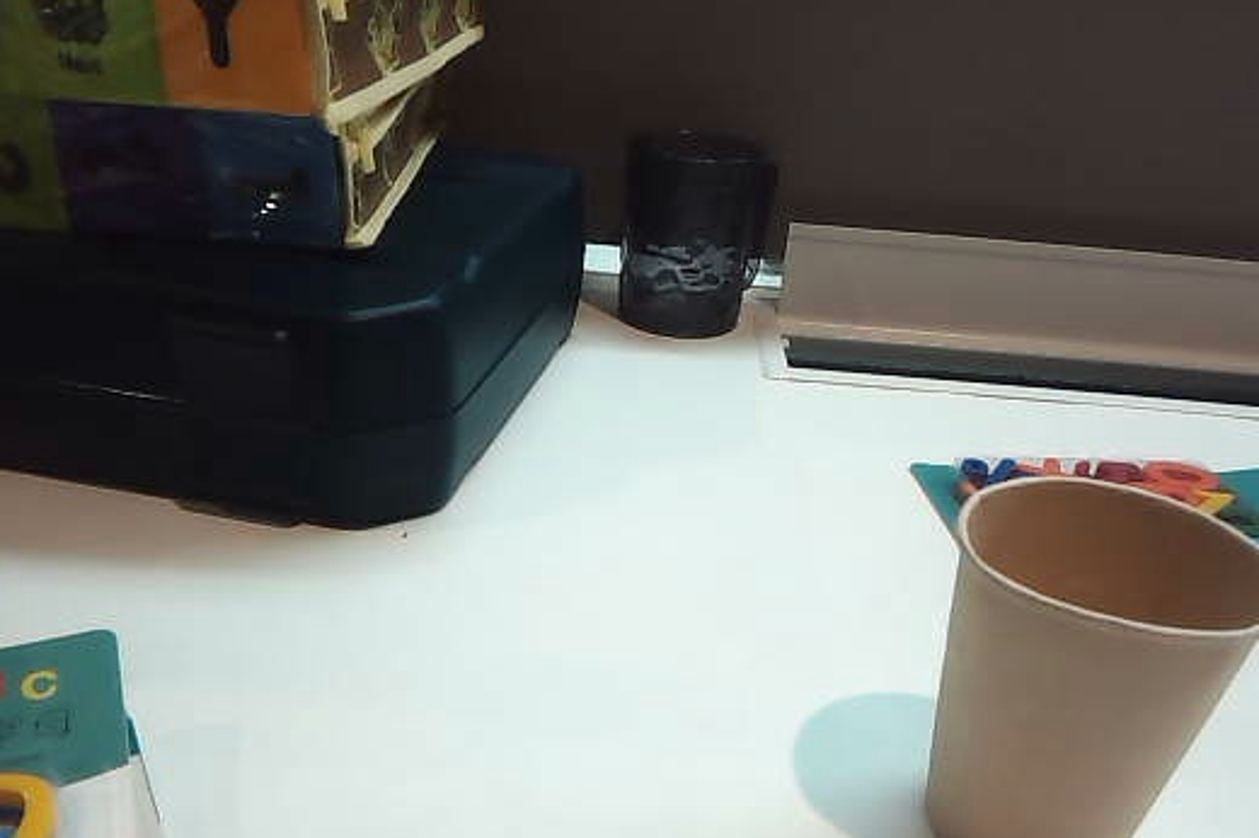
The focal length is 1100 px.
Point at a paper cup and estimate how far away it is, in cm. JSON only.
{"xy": [1049, 742], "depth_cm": 26.7}
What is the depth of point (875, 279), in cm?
66.7
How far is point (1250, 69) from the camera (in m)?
0.624
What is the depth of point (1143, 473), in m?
0.494
